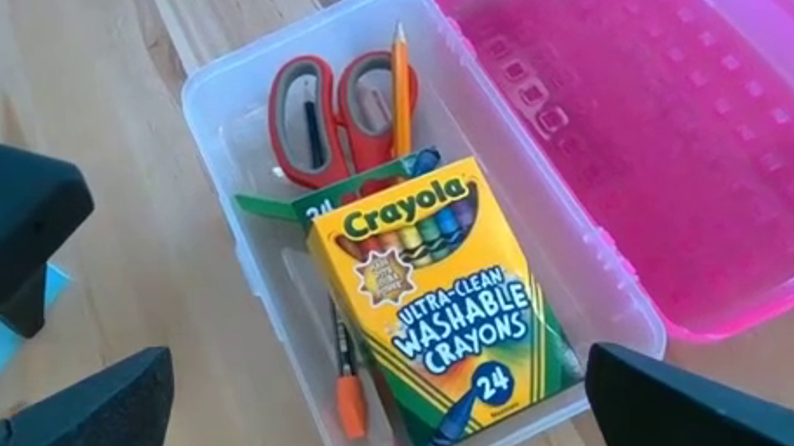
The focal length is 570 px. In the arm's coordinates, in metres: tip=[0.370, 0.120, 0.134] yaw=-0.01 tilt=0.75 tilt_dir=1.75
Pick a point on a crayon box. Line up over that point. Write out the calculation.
Crayon box: pixel (437, 305)
Going straight down, the gripper lands at: (411, 425)
Error right in the picture ≈ 0.012 m
Error up in the picture ≈ 0.041 m
Picture right, in the arm's axes = (cos(yaw), sin(yaw)) = (cos(-0.01), sin(-0.01)) = (1.000, -0.010)
Picture up, in the arm's axes = (-sin(yaw), cos(yaw)) = (0.010, 1.000)
Move = error right * picture right + error up * picture up = 0.012 * (1.000, -0.010) + 0.041 * (0.010, 1.000) = (0.012, 0.041) m
Target = tip + move = (0.370, 0.120) + (0.012, 0.041) = (0.382, 0.161) m
Distance to move = sqrt(0.012^2 + 0.041^2) = 0.043 m
Already lined up (within 0.02 m)? 0.043 >= 0.02, so no
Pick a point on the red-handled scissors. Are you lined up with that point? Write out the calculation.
Red-handled scissors: pixel (328, 117)
Going straight down, the gripper lands at: (411, 425)
Error right in the picture ≈ -0.033 m
Error up in the picture ≈ 0.148 m
Picture right, in the arm's axes = (cos(yaw), sin(yaw)) = (cos(-0.01), sin(-0.01)) = (1.000, -0.010)
Picture up, in the arm's axes = (-sin(yaw), cos(yaw)) = (0.010, 1.000)
Move = error right * picture right + error up * picture up = -0.033 * (1.000, -0.010) + 0.148 * (0.010, 1.000) = (-0.032, 0.148) m
Target = tip + move = (0.370, 0.120) + (-0.032, 0.148) = (0.338, 0.268) m
Distance to move = sqrt((-0.032)^2 + 0.148^2) = 0.151 m
Lined up (within 0.02 m)? 0.151 >= 0.02, so no
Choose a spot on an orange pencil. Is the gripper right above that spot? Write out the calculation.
Orange pencil: pixel (350, 401)
Going straight down, the gripper lands at: (411, 425)
Error right in the picture ≈ -0.027 m
Error up in the picture ≈ 0.015 m
Picture right, in the arm's axes = (cos(yaw), sin(yaw)) = (cos(-0.01), sin(-0.01)) = (1.000, -0.010)
Picture up, in the arm's axes = (-sin(yaw), cos(yaw)) = (0.010, 1.000)
Move = error right * picture right + error up * picture up = -0.027 * (1.000, -0.010) + 0.015 * (0.010, 1.000) = (-0.027, 0.015) m
Target = tip + move = (0.370, 0.120) + (-0.027, 0.015) = (0.343, 0.135) m
Distance to move = sqrt((-0.027)^2 + 0.015^2) = 0.031 m
Lined up (within 0.02 m)? 0.031 >= 0.02, so no
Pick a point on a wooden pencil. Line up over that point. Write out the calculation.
Wooden pencil: pixel (401, 79)
Going straight down, the gripper lands at: (411, 425)
Error right in the picture ≈ 0.002 m
Error up in the picture ≈ 0.161 m
Picture right, in the arm's axes = (cos(yaw), sin(yaw)) = (cos(-0.01), sin(-0.01)) = (1.000, -0.010)
Picture up, in the arm's axes = (-sin(yaw), cos(yaw)) = (0.010, 1.000)
Move = error right * picture right + error up * picture up = 0.002 * (1.000, -0.010) + 0.161 * (0.010, 1.000) = (0.004, 0.161) m
Target = tip + move = (0.370, 0.120) + (0.004, 0.161) = (0.374, 0.281) m
Distance to move = sqrt(0.004^2 + 0.161^2) = 0.161 m
Already lined up (within 0.02 m)? 0.161 >= 0.02, so no
